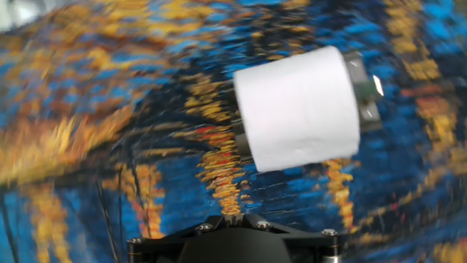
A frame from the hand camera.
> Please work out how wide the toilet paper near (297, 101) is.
It measures about 10.8 centimetres.
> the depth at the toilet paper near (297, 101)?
Maybe 32.0 centimetres.
